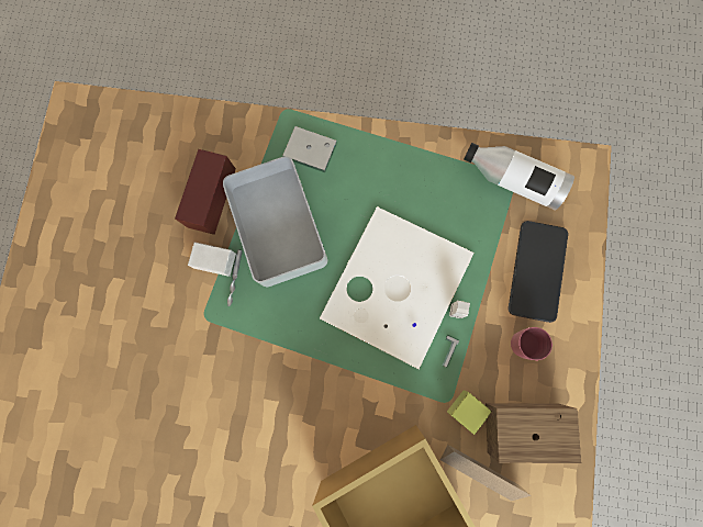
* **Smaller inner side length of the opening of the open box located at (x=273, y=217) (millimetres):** 113
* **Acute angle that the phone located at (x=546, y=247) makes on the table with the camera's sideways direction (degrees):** 78
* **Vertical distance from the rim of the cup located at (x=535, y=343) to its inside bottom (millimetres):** 48
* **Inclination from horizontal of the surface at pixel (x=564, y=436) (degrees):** 0
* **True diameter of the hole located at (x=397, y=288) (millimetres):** 43
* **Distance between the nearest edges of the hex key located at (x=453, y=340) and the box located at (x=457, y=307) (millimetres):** 29
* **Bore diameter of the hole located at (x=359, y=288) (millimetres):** 42
